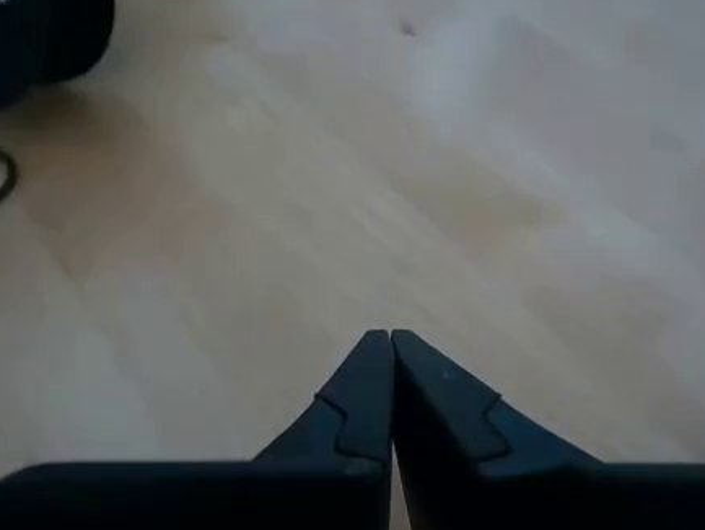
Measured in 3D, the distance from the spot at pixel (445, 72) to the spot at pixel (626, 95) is 0.06 m.
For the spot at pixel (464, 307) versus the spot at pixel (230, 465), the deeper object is the spot at pixel (464, 307).
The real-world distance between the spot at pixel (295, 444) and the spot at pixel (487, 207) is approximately 0.11 m.
